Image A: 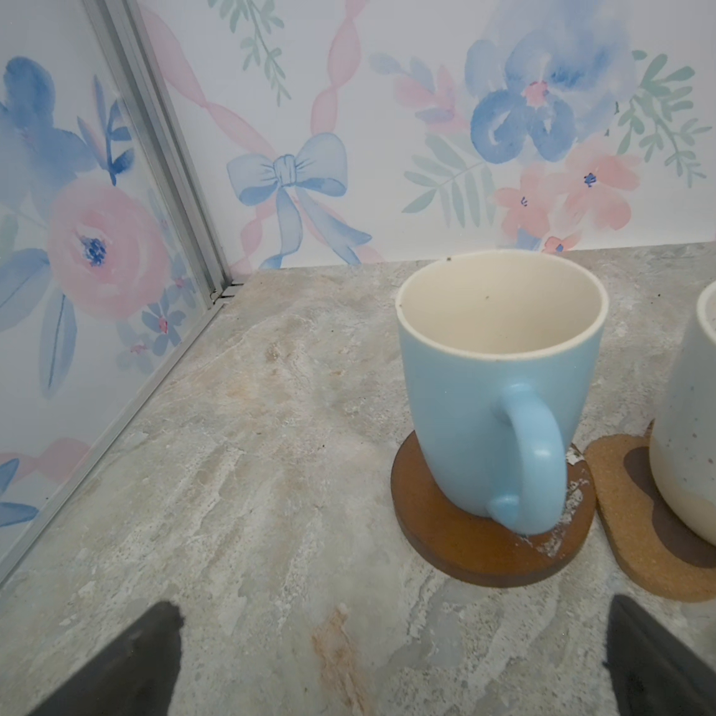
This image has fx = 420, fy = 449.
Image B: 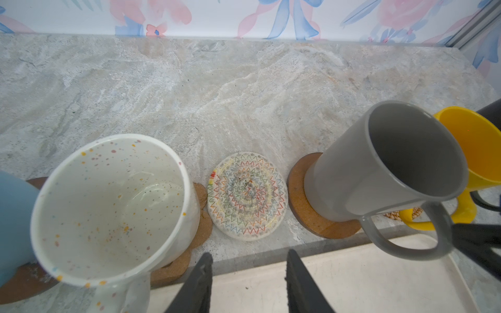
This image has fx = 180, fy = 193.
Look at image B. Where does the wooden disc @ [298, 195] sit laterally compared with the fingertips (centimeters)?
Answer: Right by 6.8 cm
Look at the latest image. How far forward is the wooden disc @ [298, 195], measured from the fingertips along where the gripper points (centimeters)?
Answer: 12.1 cm
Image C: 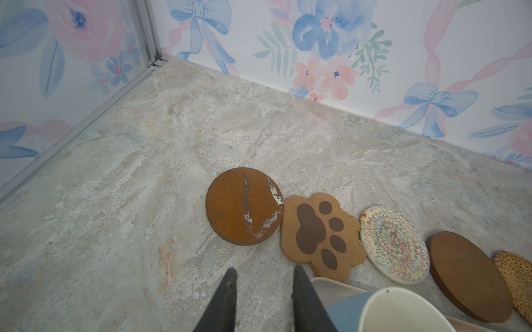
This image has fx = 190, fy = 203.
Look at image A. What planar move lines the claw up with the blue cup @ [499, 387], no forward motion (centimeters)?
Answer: Right by 4.1 cm and up by 2.1 cm
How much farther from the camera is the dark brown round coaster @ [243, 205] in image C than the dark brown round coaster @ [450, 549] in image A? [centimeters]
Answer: 5.2 cm
